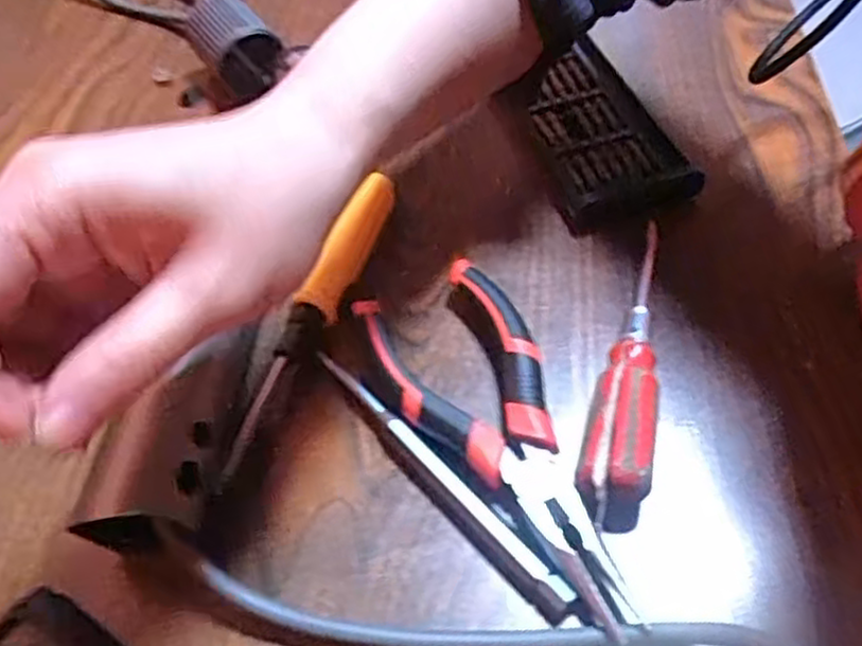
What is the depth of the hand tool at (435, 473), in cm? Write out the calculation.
Edge pixels: (317, 353), (568, 616)
Actual size across the line of sight ≈ 13.0 cm
Size in the image = sqrt((568 - 317)^2 + (616 - 353)^2) = 364 px
Focal length ≈ 780 px
Depth = focal length * actual size / size in the image = 780 * 13.0 / 364 = 27.9 cm
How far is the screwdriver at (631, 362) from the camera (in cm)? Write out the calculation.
Edge pixels: (651, 219), (605, 532)
Actual size across the line of sight ≈ 12.3 cm
Size in the image = sqrt((651 - 605)^2 + (532 - 219)^2) = 316 px
Depth = focal length * actual size / size in the image = 780 * 12.3 / 316 = 30.4 cm
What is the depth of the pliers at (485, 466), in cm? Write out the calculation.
Edge pixels: (351, 313), (631, 607)
Actual size across the line of sight ≈ 14.8 cm
Size in the image = sqrt((631 - 351)^2 + (607 - 313)^2) = 406 px
Depth = focal length * actual size / size in the image = 780 * 14.8 / 406 = 28.4 cm
